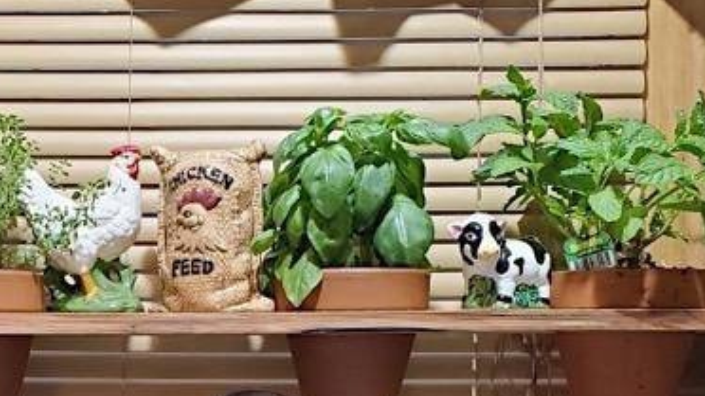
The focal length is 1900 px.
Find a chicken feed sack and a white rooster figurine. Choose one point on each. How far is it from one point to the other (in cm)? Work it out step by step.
Chicken feed sack: pixel (209, 230), depth ~ 141.7 cm
White rooster figurine: pixel (90, 234), depth ~ 142.1 cm
Offset across the image ~ 8.9 cm
Depth offset = 142.1 - 141.7 = 0.4 cm
Straight-line distance = sqrt(offset across the image**2 + depth offset**2) = sqrt(8.9**2 + 0.4**2) = 8.9 cm
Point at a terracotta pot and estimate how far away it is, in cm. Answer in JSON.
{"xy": [628, 353], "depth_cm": 139.4}
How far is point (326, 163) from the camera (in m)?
1.359
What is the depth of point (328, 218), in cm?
136.7
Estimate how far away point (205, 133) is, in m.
1.541
